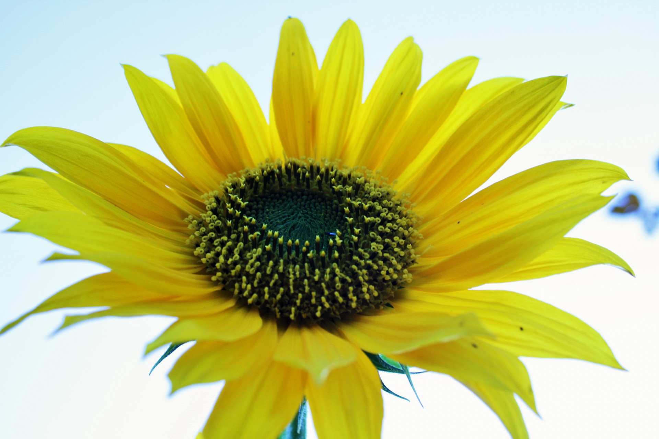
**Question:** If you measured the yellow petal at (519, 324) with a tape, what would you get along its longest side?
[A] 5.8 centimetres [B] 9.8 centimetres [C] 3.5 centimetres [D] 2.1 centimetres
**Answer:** [A]

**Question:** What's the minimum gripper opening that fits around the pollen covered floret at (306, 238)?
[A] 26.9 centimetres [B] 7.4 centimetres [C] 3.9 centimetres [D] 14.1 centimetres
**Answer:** [B]

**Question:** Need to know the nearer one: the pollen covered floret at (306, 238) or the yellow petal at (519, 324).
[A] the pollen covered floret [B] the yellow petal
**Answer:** [B]

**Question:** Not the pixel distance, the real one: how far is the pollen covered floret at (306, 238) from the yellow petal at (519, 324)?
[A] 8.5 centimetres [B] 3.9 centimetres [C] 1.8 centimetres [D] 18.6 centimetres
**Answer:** [A]

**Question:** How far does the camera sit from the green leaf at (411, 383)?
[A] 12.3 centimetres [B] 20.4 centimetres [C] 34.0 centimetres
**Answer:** [B]

